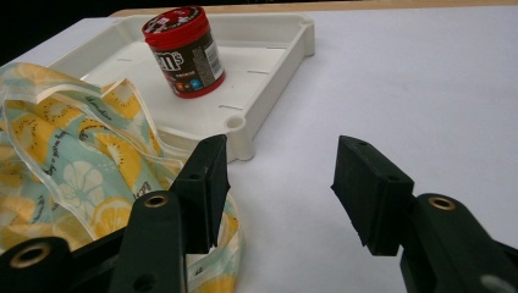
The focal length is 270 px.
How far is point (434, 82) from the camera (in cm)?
23.7
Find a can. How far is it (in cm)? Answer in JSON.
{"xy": [177, 33], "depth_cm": 24.1}
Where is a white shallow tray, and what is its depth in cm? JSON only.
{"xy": [265, 40], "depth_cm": 34.2}
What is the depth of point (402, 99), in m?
0.230
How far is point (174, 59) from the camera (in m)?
0.256
